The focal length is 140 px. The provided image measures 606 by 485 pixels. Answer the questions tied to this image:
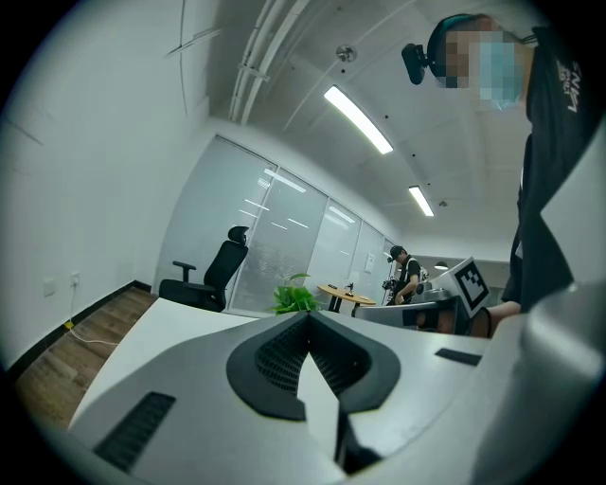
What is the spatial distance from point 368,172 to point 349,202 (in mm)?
855

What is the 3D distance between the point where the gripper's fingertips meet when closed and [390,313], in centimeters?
11.8

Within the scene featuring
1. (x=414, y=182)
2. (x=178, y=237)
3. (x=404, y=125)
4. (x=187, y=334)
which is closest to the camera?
(x=187, y=334)

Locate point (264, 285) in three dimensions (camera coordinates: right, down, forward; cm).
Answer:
(-59.4, 66.6, 205.0)

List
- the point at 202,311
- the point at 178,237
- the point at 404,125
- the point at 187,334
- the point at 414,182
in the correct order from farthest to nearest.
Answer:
the point at 414,182
the point at 404,125
the point at 178,237
the point at 202,311
the point at 187,334

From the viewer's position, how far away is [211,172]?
1598mm

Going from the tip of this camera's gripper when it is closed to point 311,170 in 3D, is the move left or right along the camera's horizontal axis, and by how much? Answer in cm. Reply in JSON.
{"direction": "right", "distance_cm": 12.7}

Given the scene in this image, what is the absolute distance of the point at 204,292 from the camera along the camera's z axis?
91.8 centimetres

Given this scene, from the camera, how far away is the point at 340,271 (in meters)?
2.79

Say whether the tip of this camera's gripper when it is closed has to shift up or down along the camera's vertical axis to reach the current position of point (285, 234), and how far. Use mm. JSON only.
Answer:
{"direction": "up", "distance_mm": 159}

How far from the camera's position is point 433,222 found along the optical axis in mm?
3280

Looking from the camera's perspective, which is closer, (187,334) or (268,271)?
(187,334)

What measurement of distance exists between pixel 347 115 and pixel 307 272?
235.5cm

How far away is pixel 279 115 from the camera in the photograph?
1.95 m

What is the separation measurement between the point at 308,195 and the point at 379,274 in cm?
282.1

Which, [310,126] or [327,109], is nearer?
[327,109]

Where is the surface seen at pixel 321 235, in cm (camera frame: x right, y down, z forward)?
(30.5, -10.5, 252.5)

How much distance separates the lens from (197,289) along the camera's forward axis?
0.81m

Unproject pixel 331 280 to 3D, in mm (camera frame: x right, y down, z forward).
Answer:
(533, 768, 2685)

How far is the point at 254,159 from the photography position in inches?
73.78

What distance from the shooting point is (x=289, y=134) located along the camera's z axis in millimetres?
2096

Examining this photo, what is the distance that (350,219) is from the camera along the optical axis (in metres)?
2.90

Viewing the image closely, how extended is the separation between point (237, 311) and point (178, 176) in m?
1.97

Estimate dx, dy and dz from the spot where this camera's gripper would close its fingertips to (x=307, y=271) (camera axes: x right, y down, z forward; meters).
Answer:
(0.042, 0.461, 2.289)

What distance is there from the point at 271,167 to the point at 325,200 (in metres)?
1.11

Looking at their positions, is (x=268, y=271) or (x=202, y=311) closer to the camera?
(x=202, y=311)

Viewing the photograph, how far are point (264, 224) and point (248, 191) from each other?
0.51 metres
